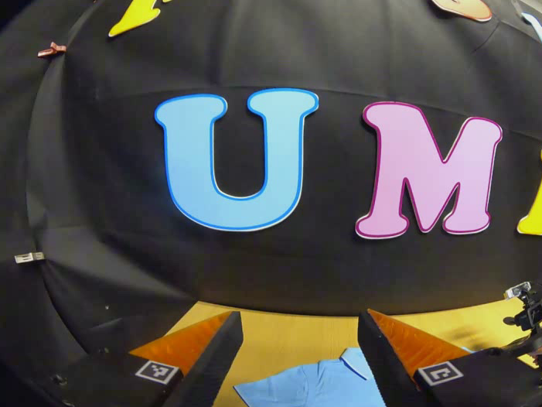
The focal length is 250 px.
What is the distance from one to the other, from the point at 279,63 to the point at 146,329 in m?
0.83

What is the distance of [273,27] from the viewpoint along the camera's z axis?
41.3 cm

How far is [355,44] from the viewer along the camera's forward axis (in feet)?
1.31

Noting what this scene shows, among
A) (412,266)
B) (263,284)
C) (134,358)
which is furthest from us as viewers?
(263,284)

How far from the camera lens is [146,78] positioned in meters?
0.47

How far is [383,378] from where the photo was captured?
0.08 meters

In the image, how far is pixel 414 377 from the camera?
0.06 m

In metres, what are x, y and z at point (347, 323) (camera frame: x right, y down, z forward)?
(0.202, 0.385, 0.604)

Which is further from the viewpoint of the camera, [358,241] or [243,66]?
[358,241]

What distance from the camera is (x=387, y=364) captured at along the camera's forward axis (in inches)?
3.01

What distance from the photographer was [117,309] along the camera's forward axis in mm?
564

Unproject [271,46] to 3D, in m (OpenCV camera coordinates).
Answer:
(-0.013, -0.368, 0.423)

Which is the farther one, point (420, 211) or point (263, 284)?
point (263, 284)

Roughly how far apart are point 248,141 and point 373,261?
404 mm

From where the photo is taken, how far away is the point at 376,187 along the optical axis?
1.531 ft

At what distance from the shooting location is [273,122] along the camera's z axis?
456 millimetres

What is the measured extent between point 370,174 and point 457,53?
420mm

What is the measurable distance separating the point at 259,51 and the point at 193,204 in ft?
1.29

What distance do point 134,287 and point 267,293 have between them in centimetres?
39.1

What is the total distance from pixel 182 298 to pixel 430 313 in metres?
0.76

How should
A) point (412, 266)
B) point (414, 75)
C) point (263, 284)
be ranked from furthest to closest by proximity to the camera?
point (263, 284), point (412, 266), point (414, 75)

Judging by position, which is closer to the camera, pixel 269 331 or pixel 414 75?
pixel 414 75

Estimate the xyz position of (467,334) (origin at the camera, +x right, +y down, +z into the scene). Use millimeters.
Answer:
(517, 419, 429)
